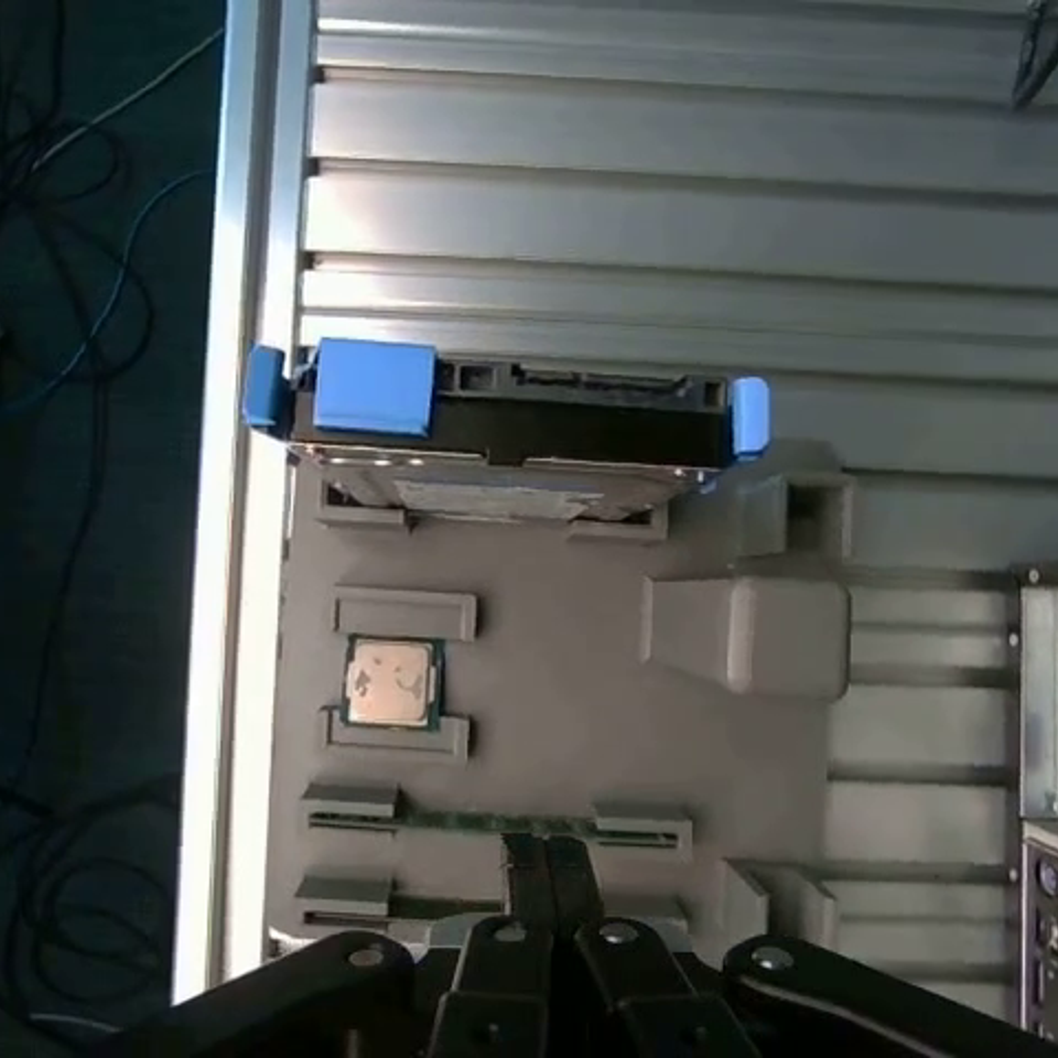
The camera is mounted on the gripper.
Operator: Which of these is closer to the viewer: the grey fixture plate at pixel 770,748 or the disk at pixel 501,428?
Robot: the disk
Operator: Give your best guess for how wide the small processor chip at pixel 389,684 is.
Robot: about 1.4 inches
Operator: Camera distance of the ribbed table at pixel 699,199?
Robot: about 14.2 inches
